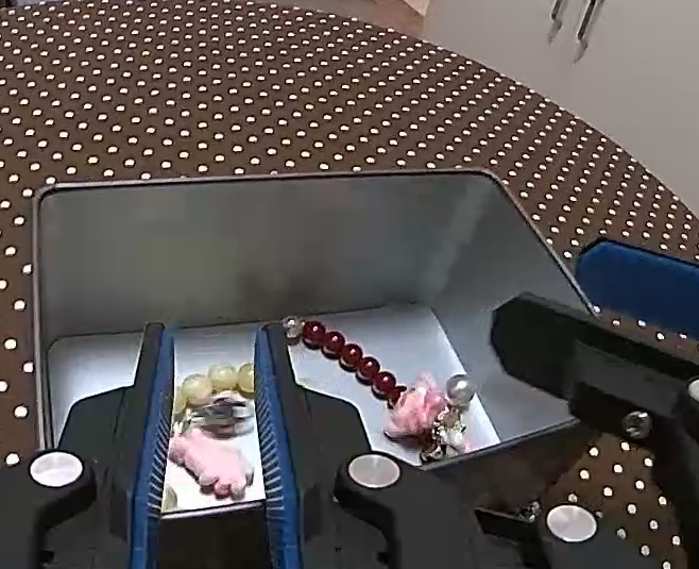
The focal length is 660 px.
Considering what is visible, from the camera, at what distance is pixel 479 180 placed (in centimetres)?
20.9

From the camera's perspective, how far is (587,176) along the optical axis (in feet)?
1.185

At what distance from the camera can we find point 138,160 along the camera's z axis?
273mm

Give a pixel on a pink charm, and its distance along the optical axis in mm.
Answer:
(211, 461), 185 mm

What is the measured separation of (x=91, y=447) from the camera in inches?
3.10

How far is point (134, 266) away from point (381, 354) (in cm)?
9.2

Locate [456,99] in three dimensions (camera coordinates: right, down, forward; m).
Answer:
(0.068, -0.109, 0.384)

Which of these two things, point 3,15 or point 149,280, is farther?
point 3,15

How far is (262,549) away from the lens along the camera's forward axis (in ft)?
0.456

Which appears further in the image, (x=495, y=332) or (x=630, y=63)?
(x=630, y=63)

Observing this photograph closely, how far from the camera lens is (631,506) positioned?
0.704 feet

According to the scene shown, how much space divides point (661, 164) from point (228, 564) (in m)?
0.999

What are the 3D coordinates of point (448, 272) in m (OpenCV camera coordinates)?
(0.036, -0.004, 0.234)

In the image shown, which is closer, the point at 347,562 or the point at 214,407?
the point at 347,562

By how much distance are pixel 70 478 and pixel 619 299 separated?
13.6 centimetres

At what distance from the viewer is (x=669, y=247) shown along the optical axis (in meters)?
0.334

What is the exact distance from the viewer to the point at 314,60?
376 mm

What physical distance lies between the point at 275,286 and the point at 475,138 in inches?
7.44
